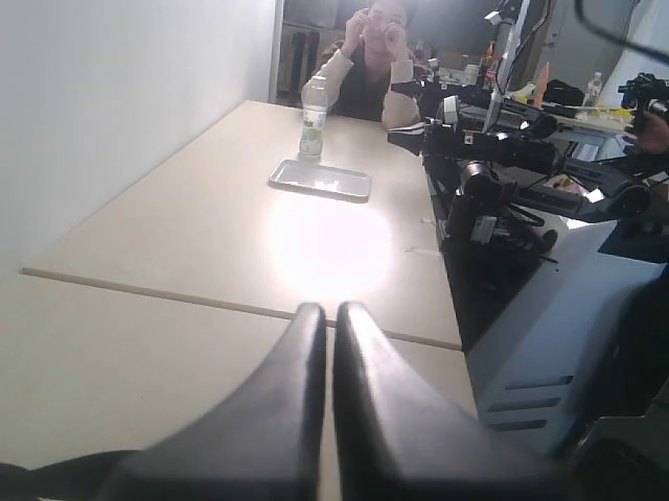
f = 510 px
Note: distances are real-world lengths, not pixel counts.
Measured point to point, point (361, 207) and point (133, 181) are 32.1 cm apart.
From the look of it, point (418, 334) is 51.2 cm from the camera.
As the crow flies, point (418, 334) to point (71, 375) is 30.8 cm.
Point (361, 207) appears at a camera distance of 75.6 cm.
The estimated depth of point (385, 238) from the camera is 67.9 cm.
The picture puts point (567, 385) at a depth of 79.1 cm.
